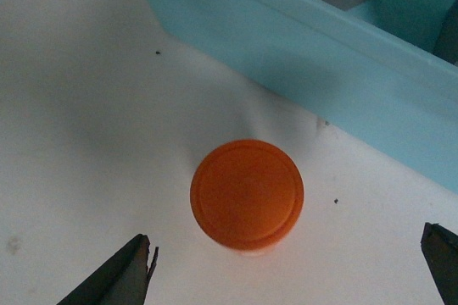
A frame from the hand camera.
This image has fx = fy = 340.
- How far is the orange cylinder at <247, 193> displaced sideways from the gripper fingers? Roughly is fine.
- 7 millimeters to the left
- How far ahead along the tool axis is the orange cylinder at <247, 193> from the TCP? Roughly is fine.
- 40 millimeters
